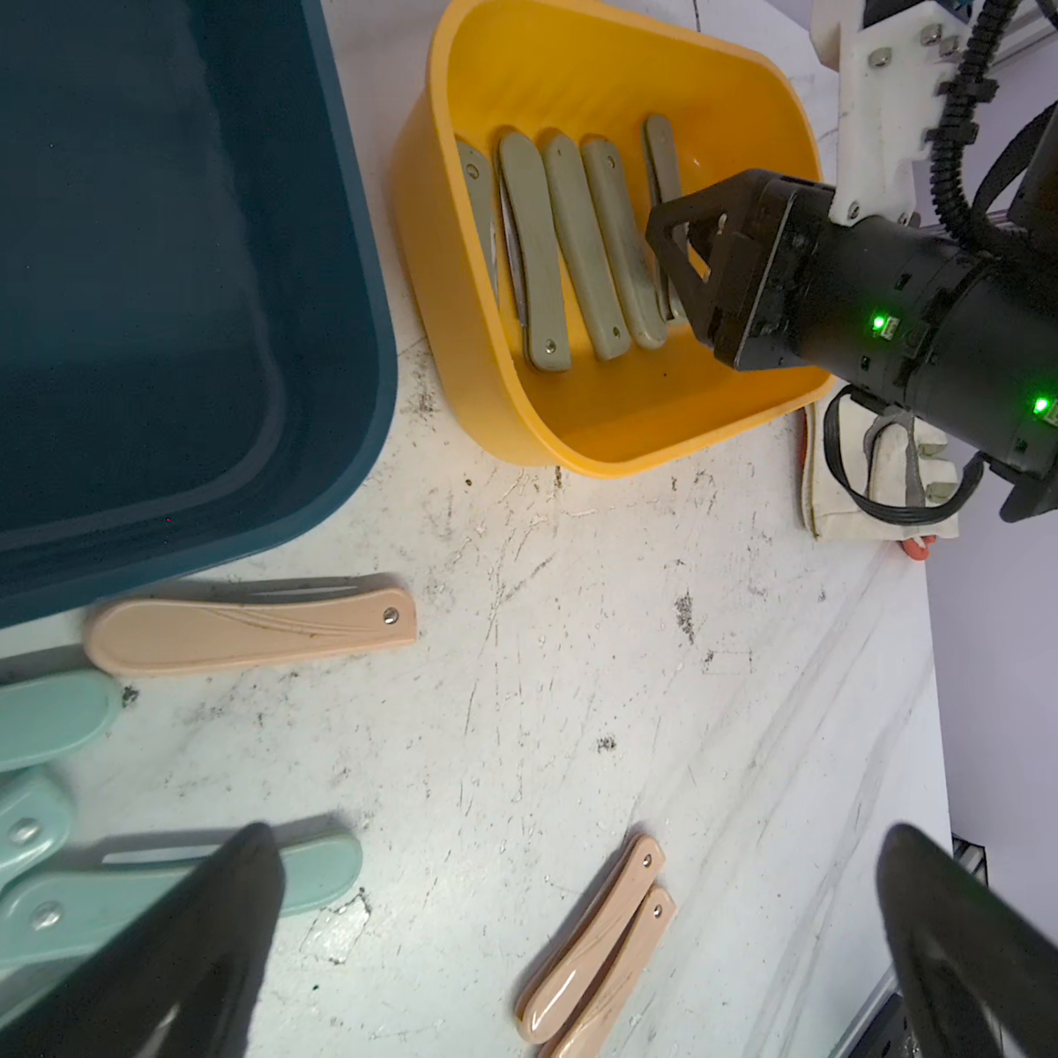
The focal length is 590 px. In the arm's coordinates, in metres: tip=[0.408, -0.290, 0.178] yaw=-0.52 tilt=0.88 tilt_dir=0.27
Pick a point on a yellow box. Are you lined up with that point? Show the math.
Yellow box: pixel (533, 68)
Spot straight below the gripper: (309, 713)
Error right in the picture ≈ 0.061 m
Error up in the picture ≈ 0.239 m
Picture right, in the arm's axes = (cos(yaw), sin(yaw)) = (cos(-0.52), sin(-0.52)) = (0.868, -0.497)
Picture up, in the arm's axes = (-sin(yaw), cos(yaw)) = (0.497, 0.868)
Move = error right × picture right + error up × picture up = 0.061 × (0.868, -0.497) + 0.239 × (0.497, 0.868) = (0.172, 0.177) m
Goal = tip + move = (0.408, -0.290) + (0.172, 0.177) = (0.580, -0.113) m
Length of the move = √(0.172² + 0.177²) = 0.247 m
Lined up (within 0.02 m)? 0.247 ≥ 0.02, so no
